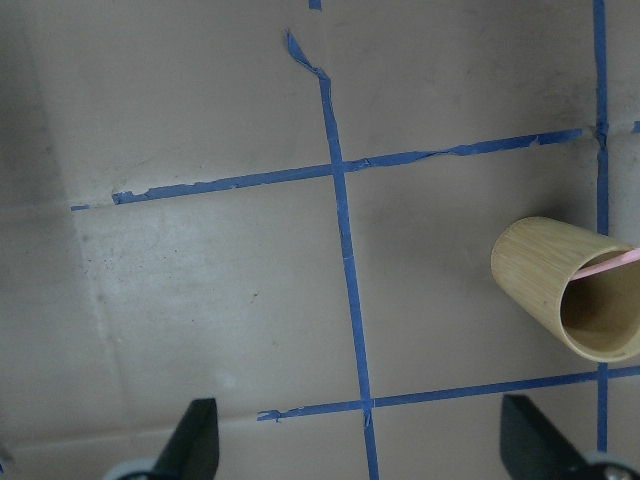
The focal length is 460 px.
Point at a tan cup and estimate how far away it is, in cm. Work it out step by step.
Location: (592, 312)
Opposite edges: (555, 335), (588, 231)
Size in the image = √((588 − 555)² + (335 − 231)²) = 109 px
Actual size ≈ 8.1 cm
Depth = focal length × actual size / size in the image = 460 × 8.1 / 109 = 34.2 cm
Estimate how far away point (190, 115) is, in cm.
41.1
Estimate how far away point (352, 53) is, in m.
0.399
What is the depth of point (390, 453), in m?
0.484
